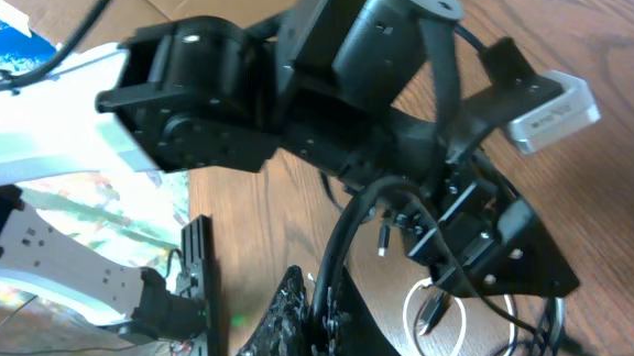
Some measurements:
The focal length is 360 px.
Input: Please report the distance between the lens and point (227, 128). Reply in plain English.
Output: The z-distance from the camera to point (227, 128) is 6.7 inches.
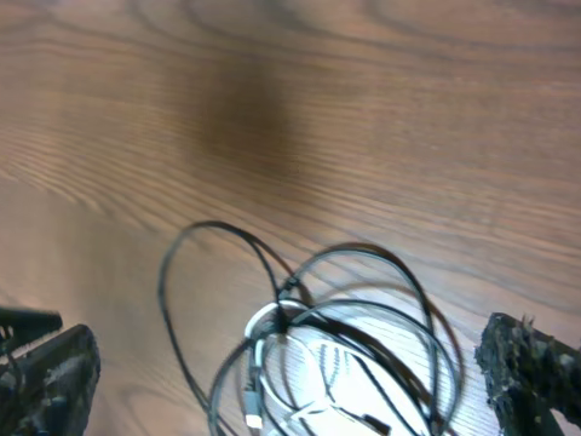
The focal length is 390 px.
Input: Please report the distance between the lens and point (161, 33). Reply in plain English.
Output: The z-distance from the camera to point (161, 33) is 16.7 inches.
